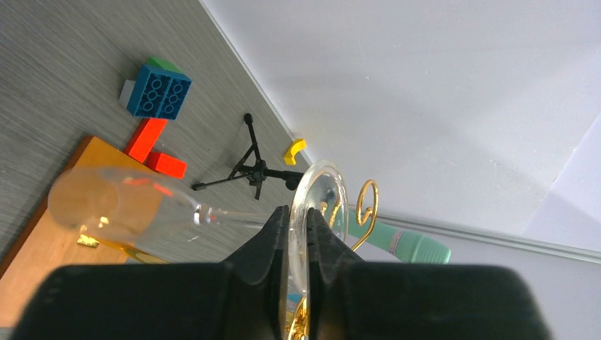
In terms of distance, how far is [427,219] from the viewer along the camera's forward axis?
1030 mm

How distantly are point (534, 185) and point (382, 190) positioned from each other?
38.5cm

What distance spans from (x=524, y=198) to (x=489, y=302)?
0.88m

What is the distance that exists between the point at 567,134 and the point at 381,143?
337 mm

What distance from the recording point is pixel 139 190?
1.364 feet

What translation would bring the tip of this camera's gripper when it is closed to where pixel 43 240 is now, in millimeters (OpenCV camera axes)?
(-273, 57, 176)

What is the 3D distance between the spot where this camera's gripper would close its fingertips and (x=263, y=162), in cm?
44.0

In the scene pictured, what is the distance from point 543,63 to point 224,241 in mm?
602

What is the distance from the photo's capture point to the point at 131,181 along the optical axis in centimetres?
40.4

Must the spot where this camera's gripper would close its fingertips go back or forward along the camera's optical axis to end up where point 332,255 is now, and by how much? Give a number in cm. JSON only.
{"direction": "back", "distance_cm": 6.6}

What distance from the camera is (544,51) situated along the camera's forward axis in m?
0.41

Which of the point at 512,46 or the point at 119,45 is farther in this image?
the point at 512,46

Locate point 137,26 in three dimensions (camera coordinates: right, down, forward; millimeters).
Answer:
(-220, -195, 410)

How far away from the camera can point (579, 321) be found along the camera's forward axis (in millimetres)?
815

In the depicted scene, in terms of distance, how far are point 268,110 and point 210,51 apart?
200mm

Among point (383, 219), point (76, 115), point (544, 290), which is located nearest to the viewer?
point (76, 115)

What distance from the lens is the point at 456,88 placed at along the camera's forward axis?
0.51 m

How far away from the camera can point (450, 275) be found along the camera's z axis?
0.03 m

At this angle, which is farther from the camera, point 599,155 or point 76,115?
point 599,155

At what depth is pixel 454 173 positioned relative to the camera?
73.9 cm

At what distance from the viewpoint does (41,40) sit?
1.055 feet

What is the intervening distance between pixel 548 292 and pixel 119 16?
1186 millimetres

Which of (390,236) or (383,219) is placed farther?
(383,219)

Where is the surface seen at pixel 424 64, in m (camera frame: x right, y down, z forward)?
(0.200, -0.172, 0.493)

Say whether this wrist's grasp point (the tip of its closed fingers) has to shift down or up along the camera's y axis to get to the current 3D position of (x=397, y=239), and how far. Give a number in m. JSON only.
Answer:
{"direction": "down", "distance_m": 0.071}

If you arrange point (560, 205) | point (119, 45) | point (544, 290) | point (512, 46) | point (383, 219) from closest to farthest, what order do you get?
point (119, 45) → point (512, 46) → point (560, 205) → point (544, 290) → point (383, 219)

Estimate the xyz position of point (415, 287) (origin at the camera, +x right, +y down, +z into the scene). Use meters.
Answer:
(0.012, 0.013, 0.032)
